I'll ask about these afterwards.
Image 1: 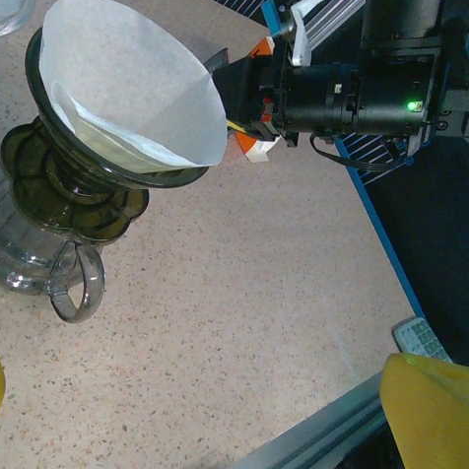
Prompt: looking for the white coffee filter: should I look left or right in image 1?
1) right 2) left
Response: 2) left

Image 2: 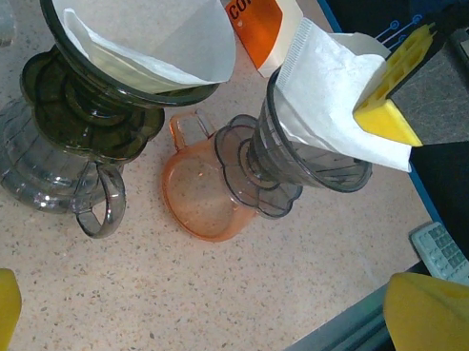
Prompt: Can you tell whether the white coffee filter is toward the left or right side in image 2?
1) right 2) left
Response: 1) right

